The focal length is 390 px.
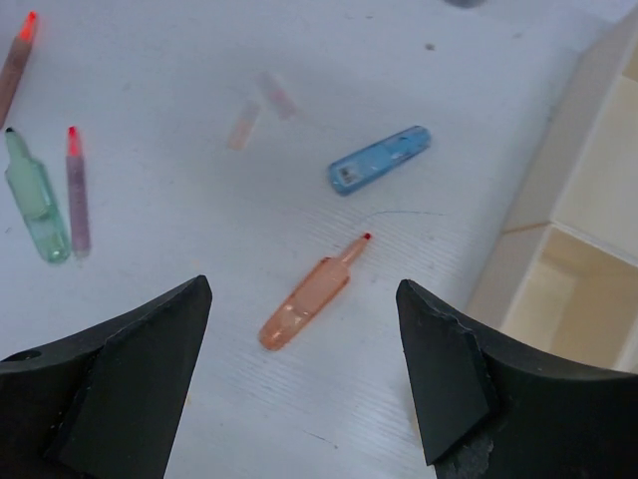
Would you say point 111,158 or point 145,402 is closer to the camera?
point 145,402

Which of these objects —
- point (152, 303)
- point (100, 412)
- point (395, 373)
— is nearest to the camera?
point (100, 412)

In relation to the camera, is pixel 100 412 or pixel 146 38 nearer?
pixel 100 412

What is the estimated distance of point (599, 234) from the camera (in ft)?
1.000

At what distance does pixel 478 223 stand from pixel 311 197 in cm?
13.5

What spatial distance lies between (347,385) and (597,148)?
0.275 meters

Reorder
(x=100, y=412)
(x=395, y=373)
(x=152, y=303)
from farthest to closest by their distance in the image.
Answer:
(x=395, y=373)
(x=152, y=303)
(x=100, y=412)

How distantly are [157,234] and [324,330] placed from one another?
0.154 metres

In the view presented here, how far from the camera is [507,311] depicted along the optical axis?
0.768 ft

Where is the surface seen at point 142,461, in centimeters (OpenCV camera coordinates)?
(-4.4, 5.3, 9.5)

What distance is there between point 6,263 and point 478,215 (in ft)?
1.251

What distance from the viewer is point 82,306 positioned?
30.9 cm

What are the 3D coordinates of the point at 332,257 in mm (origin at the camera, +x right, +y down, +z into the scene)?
(10, 10, 308)

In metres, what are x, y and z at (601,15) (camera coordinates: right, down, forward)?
(0.234, -0.190, 0.320)

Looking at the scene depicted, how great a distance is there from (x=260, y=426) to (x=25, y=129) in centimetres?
30.8

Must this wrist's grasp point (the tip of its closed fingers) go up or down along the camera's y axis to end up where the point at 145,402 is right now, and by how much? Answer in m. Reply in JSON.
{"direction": "down", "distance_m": 0.022}

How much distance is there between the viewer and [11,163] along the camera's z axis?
30.6 centimetres

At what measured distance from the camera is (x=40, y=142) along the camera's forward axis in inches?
12.51

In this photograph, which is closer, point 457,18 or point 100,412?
point 100,412

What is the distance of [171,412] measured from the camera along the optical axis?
4.49 inches

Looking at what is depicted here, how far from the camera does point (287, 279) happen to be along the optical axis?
0.309m

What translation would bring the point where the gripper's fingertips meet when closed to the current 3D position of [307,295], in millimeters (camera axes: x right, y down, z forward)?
(-3, 22, 147)

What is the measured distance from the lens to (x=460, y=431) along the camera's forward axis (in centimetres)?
8.6

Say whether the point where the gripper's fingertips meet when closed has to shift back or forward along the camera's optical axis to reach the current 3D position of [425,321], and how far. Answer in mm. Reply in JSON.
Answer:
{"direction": "back", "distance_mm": 35}

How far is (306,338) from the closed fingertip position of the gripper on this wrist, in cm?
16.6

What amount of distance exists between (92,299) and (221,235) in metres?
0.116

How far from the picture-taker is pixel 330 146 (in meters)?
0.315
